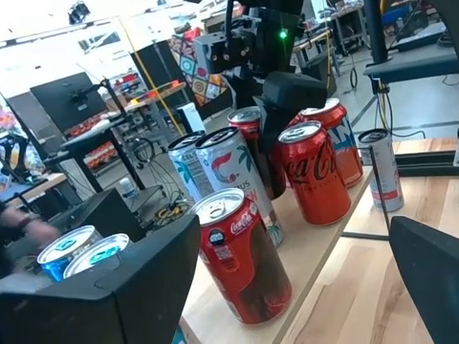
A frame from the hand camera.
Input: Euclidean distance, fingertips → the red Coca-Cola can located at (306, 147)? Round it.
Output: around 25 centimeters
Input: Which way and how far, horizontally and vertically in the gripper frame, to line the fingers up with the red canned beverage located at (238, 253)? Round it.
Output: left 3 centimeters; down 9 centimeters
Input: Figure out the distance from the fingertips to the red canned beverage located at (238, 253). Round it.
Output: around 16 centimeters
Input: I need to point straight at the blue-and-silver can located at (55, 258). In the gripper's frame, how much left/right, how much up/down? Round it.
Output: left 19 centimeters; down 10 centimeters
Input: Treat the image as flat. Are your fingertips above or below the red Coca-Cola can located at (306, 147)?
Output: below
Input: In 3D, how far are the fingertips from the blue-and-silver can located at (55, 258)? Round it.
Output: around 26 centimeters
